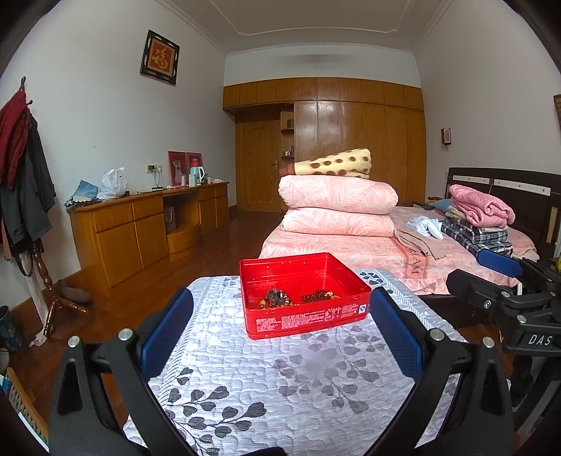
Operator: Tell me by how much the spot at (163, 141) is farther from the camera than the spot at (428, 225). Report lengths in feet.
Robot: 3.6 ft
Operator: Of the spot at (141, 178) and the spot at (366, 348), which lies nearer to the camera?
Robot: the spot at (366, 348)
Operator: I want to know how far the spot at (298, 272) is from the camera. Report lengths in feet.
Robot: 1.9 ft
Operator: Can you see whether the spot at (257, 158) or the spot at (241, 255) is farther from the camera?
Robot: the spot at (257, 158)
